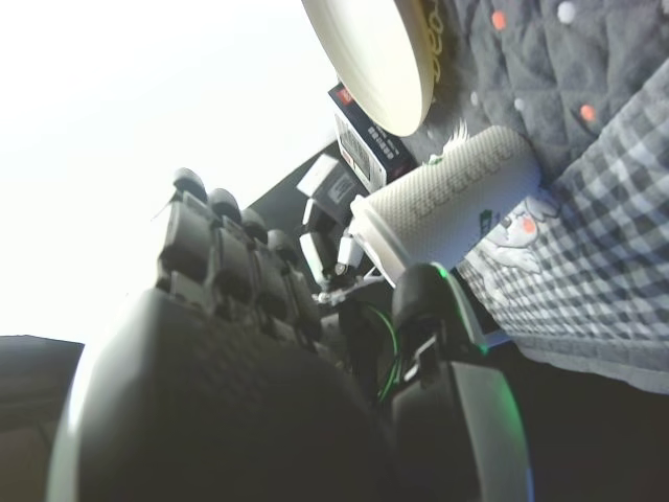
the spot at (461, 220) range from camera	0.204 meters
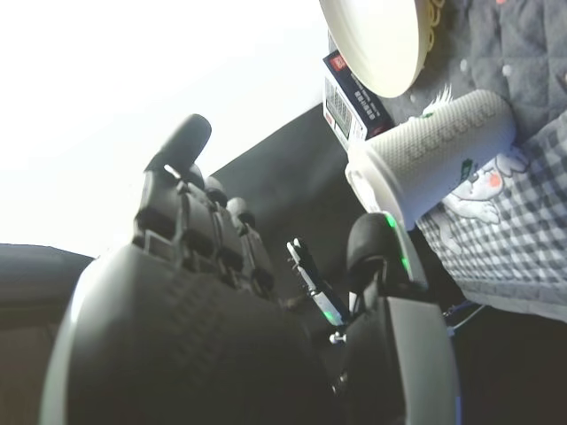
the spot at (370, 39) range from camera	0.342 meters
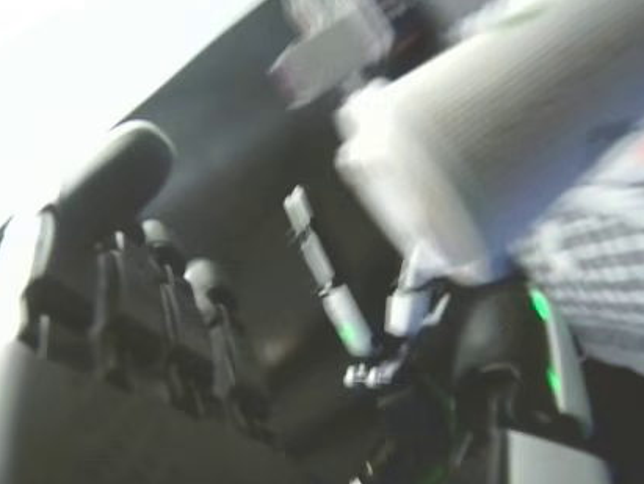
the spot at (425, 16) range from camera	0.393 meters
